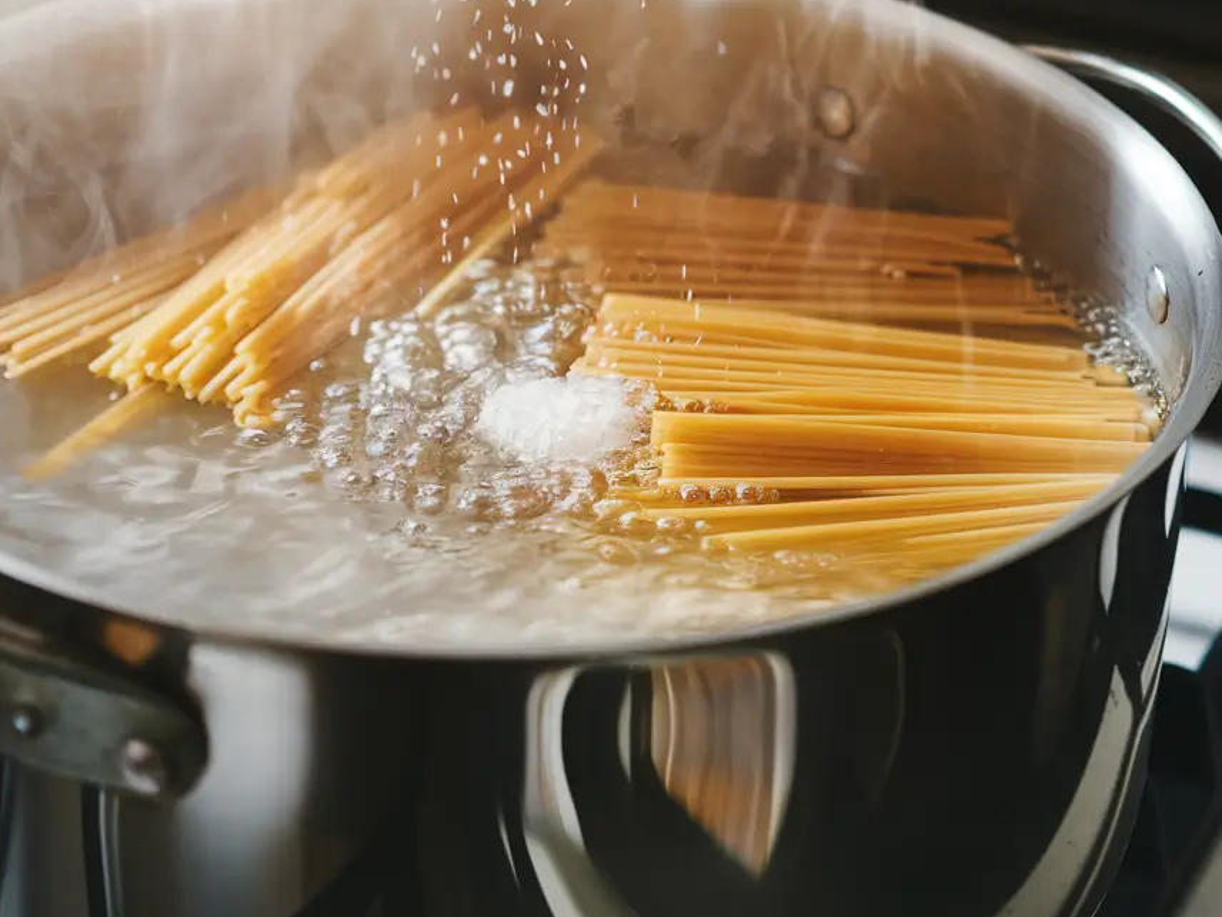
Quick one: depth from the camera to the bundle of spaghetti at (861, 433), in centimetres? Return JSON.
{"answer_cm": 54}
